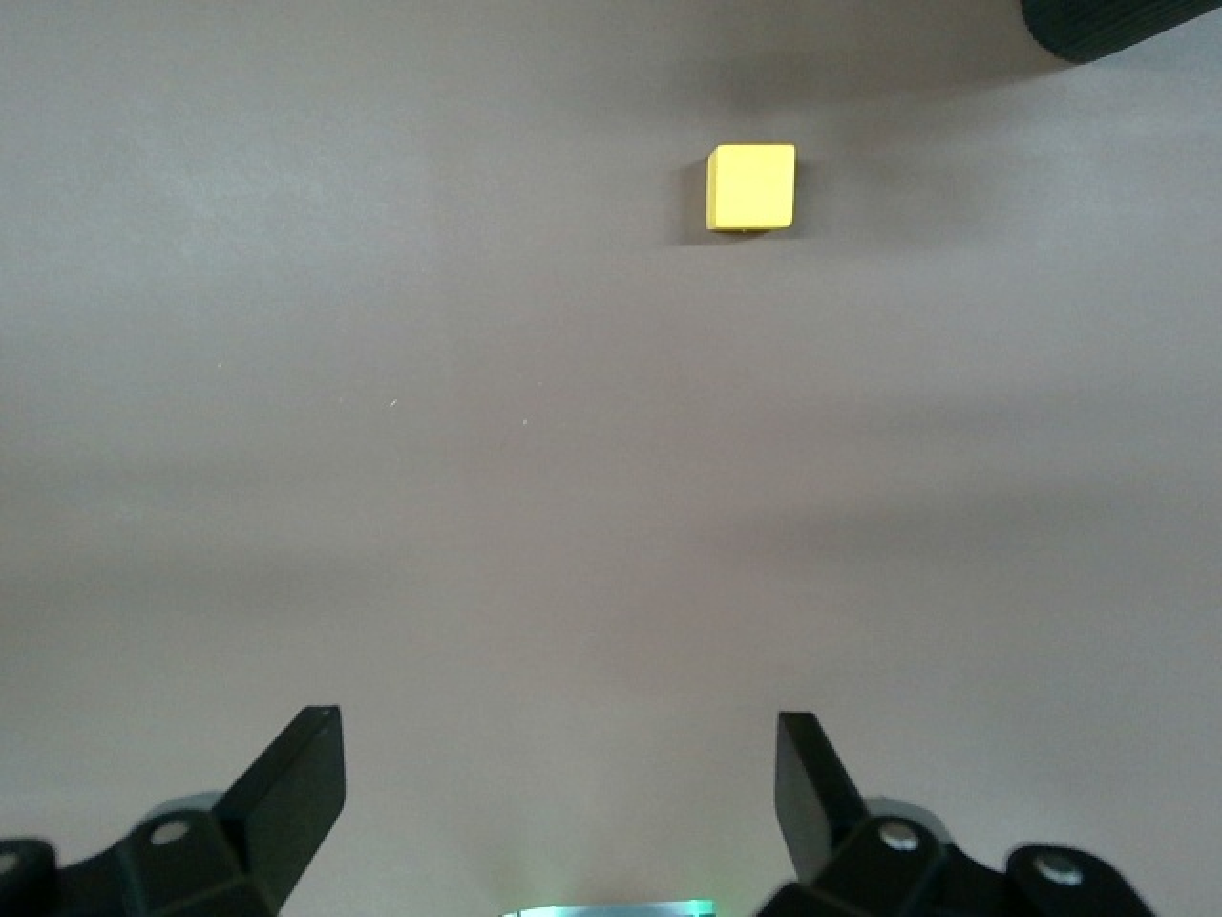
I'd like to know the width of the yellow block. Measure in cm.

5.5 cm, roughly.

